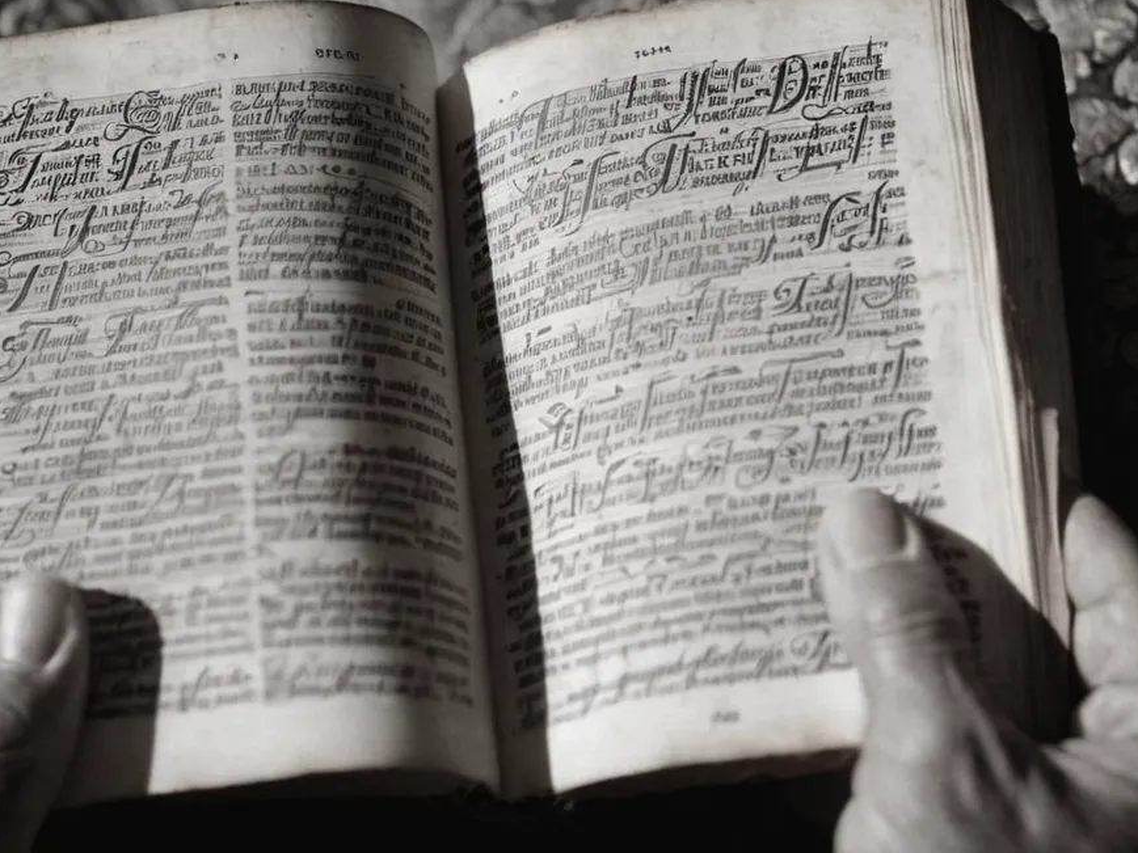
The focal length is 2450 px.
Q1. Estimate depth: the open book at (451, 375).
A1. It's roughly 53.4 centimeters from the lens.

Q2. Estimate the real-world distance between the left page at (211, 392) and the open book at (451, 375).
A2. Around 5.5 centimeters.

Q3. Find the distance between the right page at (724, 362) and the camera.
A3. About 51.5 centimeters from the camera.

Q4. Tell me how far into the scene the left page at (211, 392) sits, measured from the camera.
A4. I'd estimate 51.0 centimeters.

